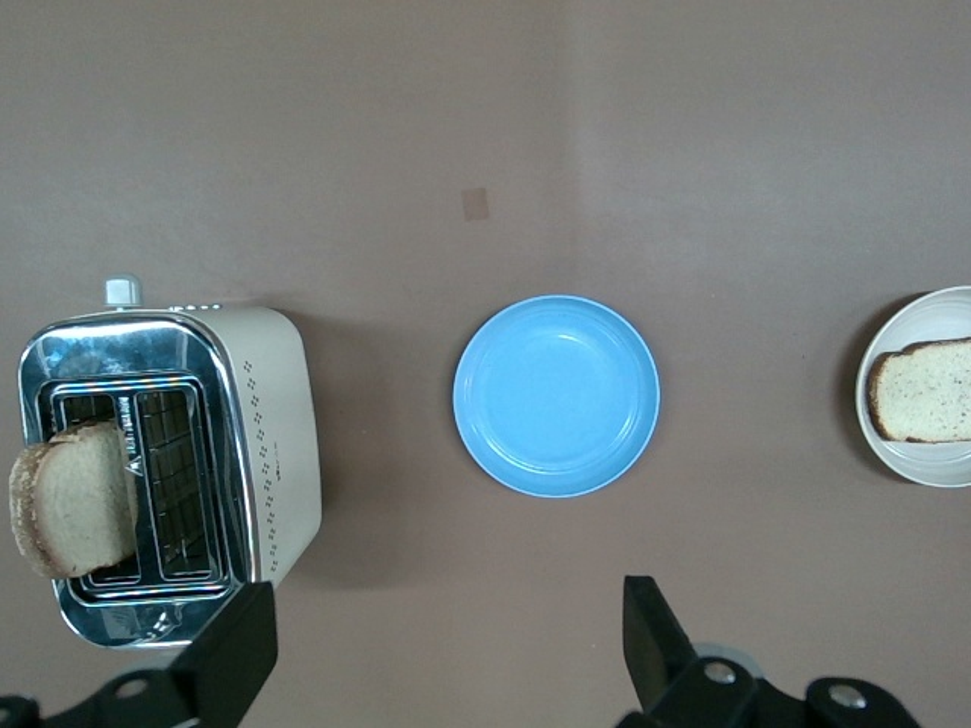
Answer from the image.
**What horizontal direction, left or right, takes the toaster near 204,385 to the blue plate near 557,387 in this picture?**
right

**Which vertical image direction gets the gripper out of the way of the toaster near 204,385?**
down

